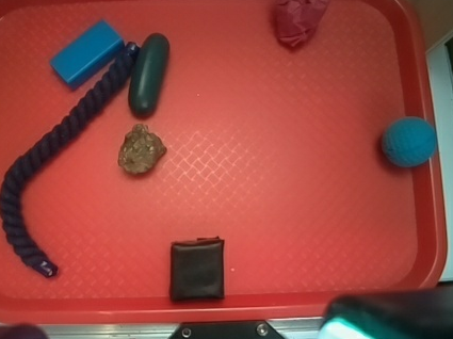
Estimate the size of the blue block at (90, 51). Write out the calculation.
Actual size: about 6.0 cm
Opposite edges: (60, 76), (115, 32)
Size in pixels = sqrt((115 - 60)^2 + (76 - 32)^2) = 70 px
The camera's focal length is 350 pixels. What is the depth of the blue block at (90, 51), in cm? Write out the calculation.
Depth = focal length * actual size / size in pixels = 350 * 6.0 / 70 = 30.0 cm
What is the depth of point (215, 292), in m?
0.278
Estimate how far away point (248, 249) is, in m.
0.295
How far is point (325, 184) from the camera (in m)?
0.302
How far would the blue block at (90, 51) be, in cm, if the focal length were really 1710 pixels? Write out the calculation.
Depth = focal length * actual size / size in pixels = 1710 * 6.0 / 70 = 146.6 cm
